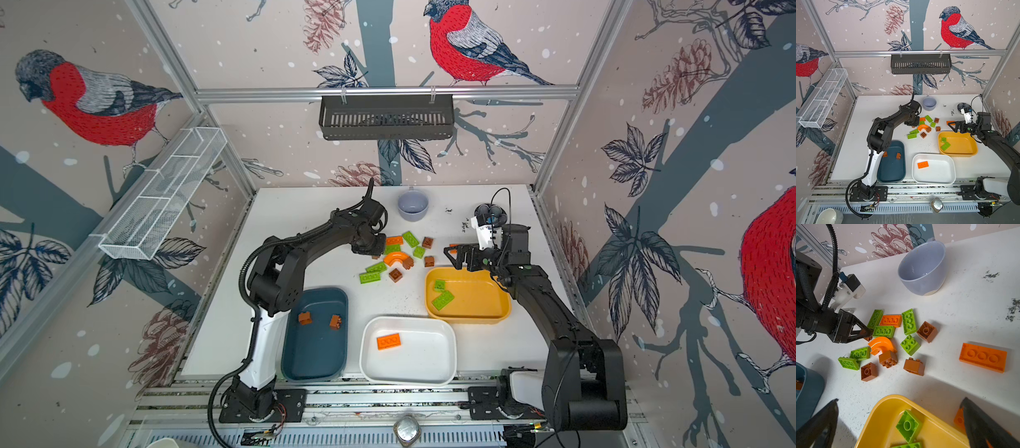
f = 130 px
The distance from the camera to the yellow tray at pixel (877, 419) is 20.9 centimeters.
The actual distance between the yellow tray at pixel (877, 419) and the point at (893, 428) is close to 4.7 centimeters.
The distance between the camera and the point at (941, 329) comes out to 28.3 centimeters.
